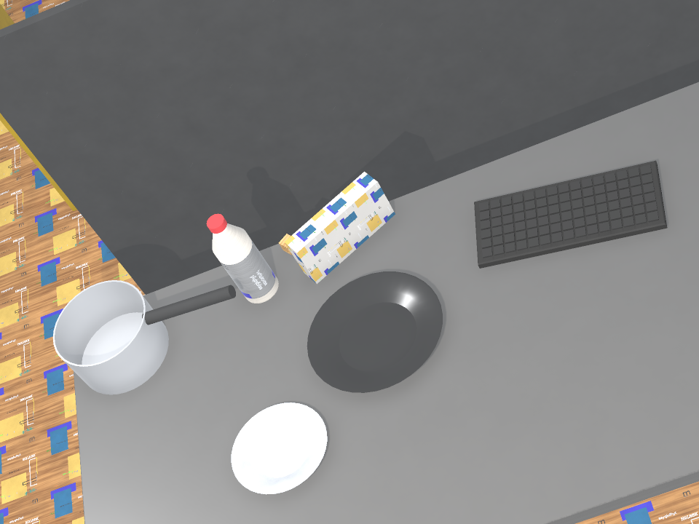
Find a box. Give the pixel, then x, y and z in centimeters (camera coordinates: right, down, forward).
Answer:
(340,227), at (-1.5, -5.7, 256.5)

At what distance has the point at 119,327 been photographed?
269.6 centimetres

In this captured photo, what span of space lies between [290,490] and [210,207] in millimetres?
883

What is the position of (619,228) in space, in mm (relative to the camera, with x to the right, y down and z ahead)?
(419, -53, 2432)

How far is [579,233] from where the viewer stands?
2450mm

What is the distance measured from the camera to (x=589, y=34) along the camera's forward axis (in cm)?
294.0

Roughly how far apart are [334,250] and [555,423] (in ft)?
1.669

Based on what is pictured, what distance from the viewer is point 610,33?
9.666 ft

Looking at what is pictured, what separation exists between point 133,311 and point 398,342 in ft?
1.672

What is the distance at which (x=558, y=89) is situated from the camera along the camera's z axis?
9.958 feet

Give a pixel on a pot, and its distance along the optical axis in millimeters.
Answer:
[113, 328], 2700 millimeters

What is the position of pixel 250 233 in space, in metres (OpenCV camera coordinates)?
(-0.201, -0.059, 3.191)

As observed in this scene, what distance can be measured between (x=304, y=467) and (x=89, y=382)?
1.445 feet

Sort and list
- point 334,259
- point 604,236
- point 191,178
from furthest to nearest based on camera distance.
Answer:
point 191,178, point 334,259, point 604,236

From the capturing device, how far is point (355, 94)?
9.681 feet

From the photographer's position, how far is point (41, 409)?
3698 mm

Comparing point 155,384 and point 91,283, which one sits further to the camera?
point 91,283

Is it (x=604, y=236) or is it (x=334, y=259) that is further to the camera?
(x=334, y=259)

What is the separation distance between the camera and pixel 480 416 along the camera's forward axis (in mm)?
2340
